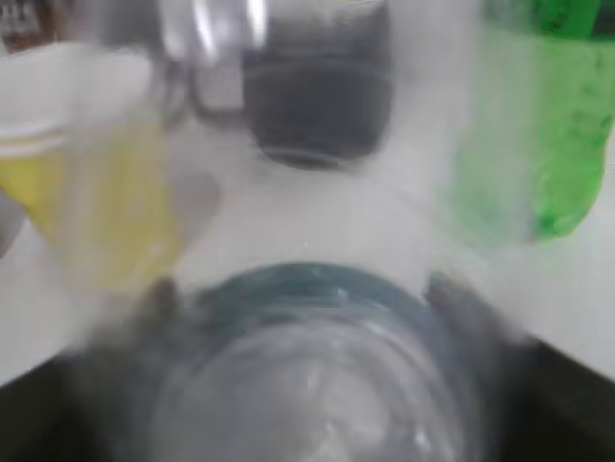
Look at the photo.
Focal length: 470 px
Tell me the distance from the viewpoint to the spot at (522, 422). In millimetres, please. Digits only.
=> 66
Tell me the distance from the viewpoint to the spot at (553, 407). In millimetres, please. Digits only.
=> 65
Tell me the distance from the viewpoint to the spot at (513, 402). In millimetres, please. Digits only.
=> 70
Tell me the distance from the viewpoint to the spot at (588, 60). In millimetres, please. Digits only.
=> 158
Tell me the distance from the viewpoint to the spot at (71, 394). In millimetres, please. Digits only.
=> 72
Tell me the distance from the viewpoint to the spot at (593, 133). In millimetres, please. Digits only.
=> 173
